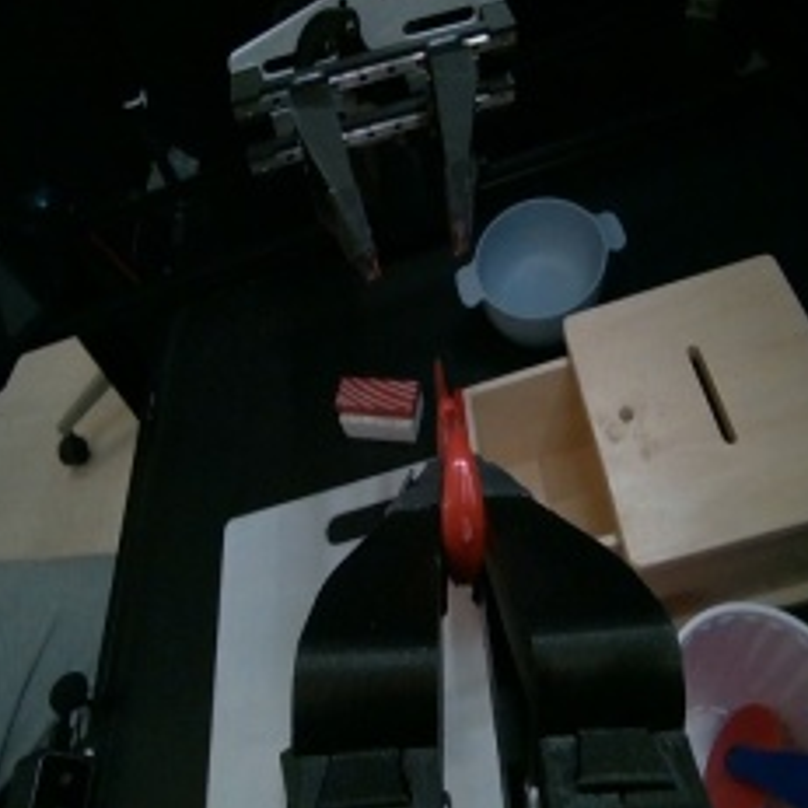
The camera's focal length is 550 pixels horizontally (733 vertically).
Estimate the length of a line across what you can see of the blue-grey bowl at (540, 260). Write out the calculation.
Real span ≈ 13.6 cm
Opposite edges: (500, 327), (575, 205)
Apparent span = sqrt((575 - 500)^2 + (327 - 205)^2) = 143 px
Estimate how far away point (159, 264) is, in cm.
76.6
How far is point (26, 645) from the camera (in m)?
0.76
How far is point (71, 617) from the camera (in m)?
0.77
